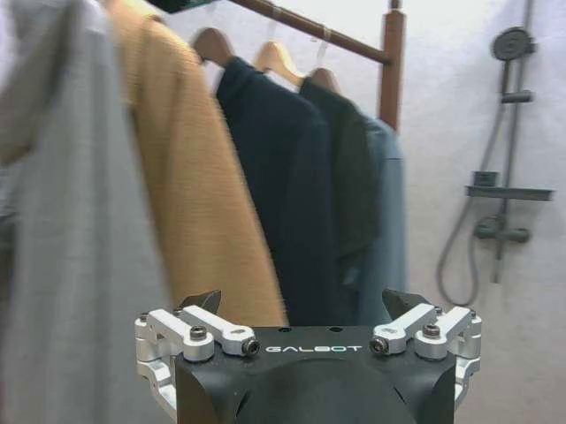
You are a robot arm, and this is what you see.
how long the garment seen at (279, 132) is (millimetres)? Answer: Roughly 318 millimetres.
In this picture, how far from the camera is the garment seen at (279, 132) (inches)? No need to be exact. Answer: Looks like 17 inches.
